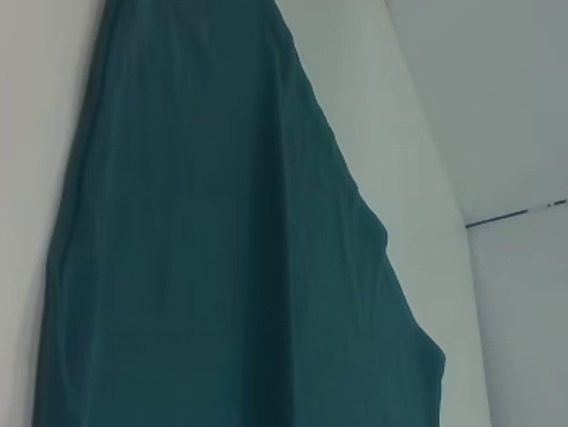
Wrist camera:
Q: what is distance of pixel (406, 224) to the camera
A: It's roughly 0.930 m from the lens.
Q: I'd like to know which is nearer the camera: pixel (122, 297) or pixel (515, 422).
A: The nearer one is pixel (122, 297).
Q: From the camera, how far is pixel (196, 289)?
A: Looks like 0.407 m.
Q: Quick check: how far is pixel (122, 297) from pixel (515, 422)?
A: Approximately 0.904 m.
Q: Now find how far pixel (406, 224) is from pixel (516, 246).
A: My estimate is 0.442 m.
